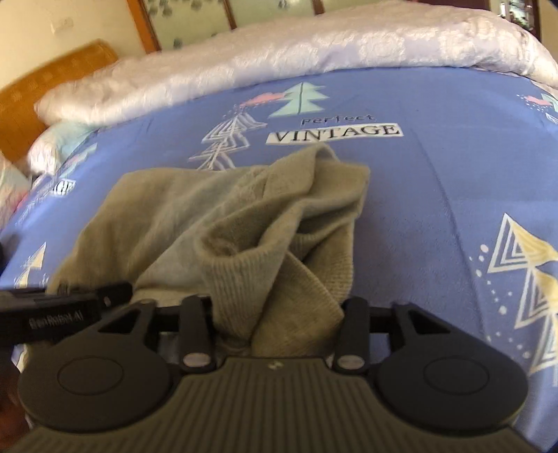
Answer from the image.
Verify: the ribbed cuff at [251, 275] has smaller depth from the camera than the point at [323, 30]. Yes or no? yes
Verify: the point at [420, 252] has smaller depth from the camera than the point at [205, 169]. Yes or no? yes
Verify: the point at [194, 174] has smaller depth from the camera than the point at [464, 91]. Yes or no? yes
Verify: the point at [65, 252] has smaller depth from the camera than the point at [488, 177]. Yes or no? no
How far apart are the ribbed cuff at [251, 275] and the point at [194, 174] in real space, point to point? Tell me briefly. The distance separating the ribbed cuff at [251, 275] and the point at [194, 174] is roughly 11.9 cm.
